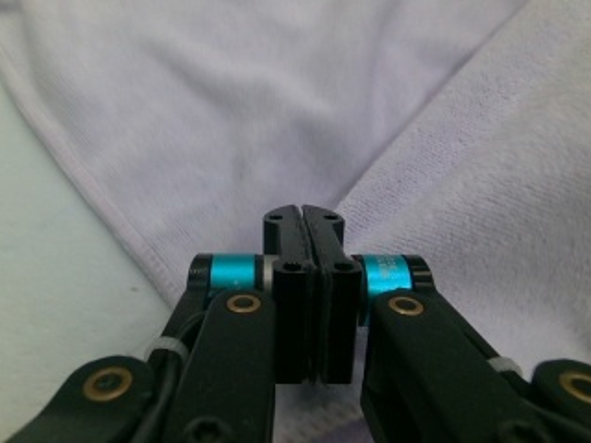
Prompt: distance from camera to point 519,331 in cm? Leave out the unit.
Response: 11.4

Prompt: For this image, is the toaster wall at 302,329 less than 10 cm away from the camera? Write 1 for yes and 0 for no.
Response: Not in frame

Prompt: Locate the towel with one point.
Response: 239,91

